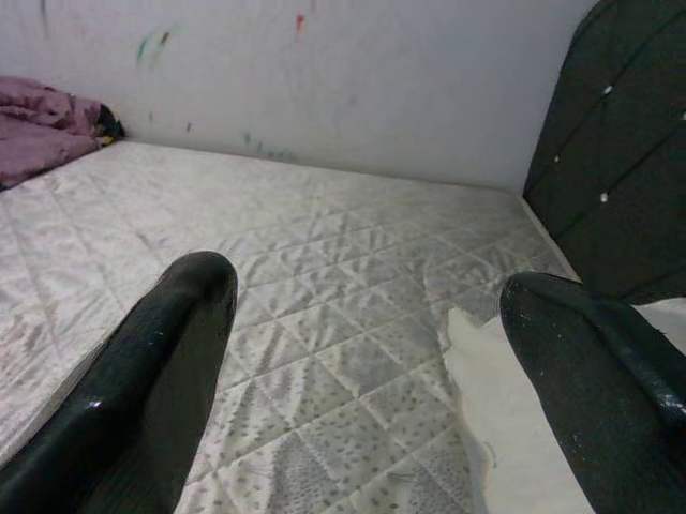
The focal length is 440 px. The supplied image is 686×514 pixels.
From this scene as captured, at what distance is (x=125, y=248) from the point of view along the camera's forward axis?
32.39 inches

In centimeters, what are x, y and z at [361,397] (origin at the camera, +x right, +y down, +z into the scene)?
(2.2, 18.9, 57.1)

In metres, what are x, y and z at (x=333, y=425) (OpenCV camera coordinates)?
(-0.013, 0.209, 0.530)

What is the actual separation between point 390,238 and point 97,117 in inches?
36.73

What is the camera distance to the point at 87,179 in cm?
108.1

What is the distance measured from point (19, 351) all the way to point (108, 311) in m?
0.12

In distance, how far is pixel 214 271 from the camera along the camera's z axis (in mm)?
94

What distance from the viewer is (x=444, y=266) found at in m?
0.88

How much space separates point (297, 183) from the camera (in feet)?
3.86

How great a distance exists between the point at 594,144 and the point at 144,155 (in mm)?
1153

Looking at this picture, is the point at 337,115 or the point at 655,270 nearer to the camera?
the point at 655,270

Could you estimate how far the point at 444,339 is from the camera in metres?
0.69

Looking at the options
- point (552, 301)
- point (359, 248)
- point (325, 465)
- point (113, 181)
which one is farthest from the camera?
point (113, 181)

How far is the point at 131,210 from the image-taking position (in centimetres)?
95.8

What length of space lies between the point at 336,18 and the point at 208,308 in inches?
48.55

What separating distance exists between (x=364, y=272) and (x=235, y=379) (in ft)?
1.13

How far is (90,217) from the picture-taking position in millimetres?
914

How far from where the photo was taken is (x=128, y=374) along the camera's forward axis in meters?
0.06

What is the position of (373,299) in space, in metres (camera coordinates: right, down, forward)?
(0.050, 0.079, 0.762)

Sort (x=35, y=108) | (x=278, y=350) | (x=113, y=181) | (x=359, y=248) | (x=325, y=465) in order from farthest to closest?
(x=35, y=108), (x=113, y=181), (x=359, y=248), (x=278, y=350), (x=325, y=465)

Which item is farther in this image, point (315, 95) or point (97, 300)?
point (315, 95)

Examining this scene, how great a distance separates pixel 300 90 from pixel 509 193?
2.196ft

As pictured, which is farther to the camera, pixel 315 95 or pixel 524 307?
pixel 315 95
